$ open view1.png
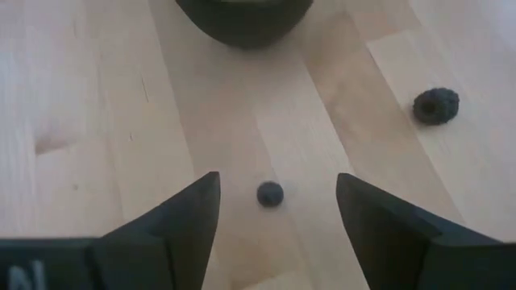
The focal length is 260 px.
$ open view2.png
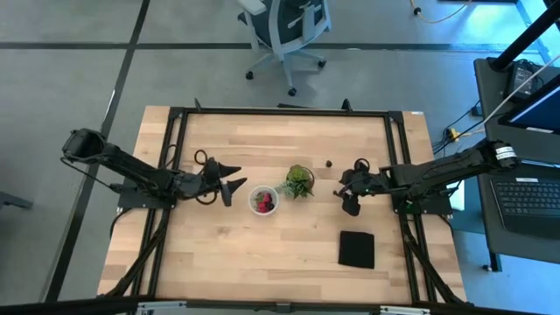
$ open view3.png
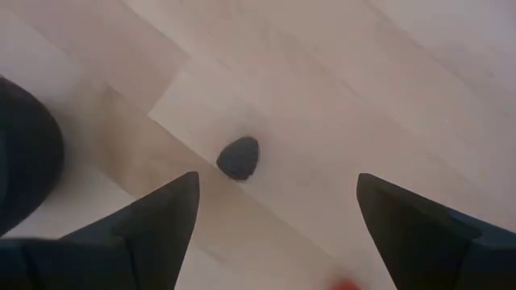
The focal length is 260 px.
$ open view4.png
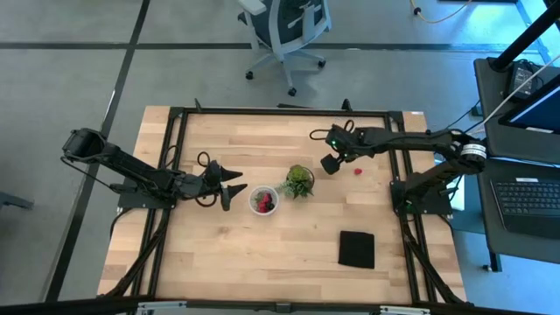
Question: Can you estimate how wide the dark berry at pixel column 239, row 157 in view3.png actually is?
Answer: 29 millimetres

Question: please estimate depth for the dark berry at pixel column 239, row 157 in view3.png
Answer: 159 millimetres

